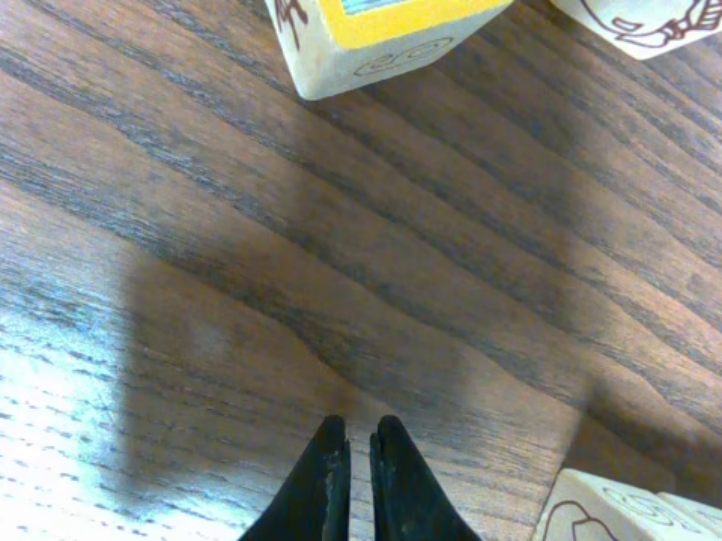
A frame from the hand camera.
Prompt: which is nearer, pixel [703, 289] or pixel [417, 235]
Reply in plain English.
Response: Checking pixel [703, 289] against pixel [417, 235], the one with less depth is pixel [417, 235].

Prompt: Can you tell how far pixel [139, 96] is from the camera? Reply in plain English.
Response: Relative to the camera, pixel [139, 96] sits at a depth of 3.4 inches.

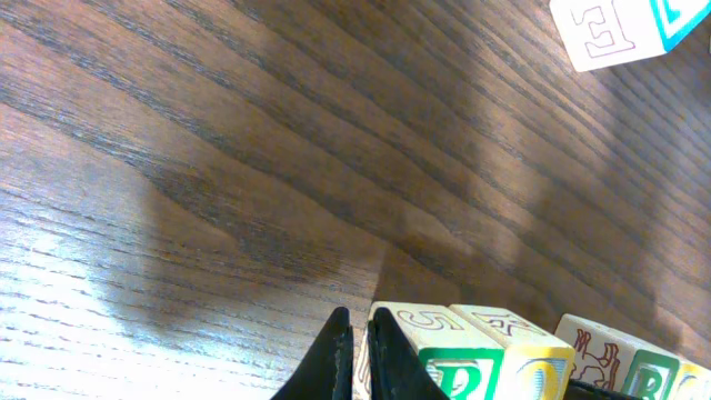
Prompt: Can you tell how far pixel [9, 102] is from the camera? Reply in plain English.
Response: Relative to the camera, pixel [9, 102] sits at a depth of 3.1 inches.

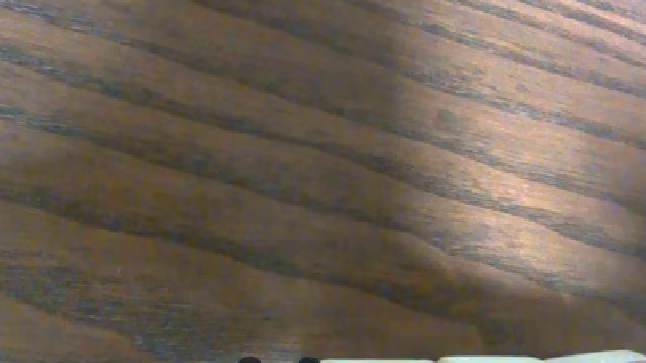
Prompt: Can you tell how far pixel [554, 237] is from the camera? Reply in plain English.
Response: Relative to the camera, pixel [554, 237] sits at a depth of 5.2 inches.

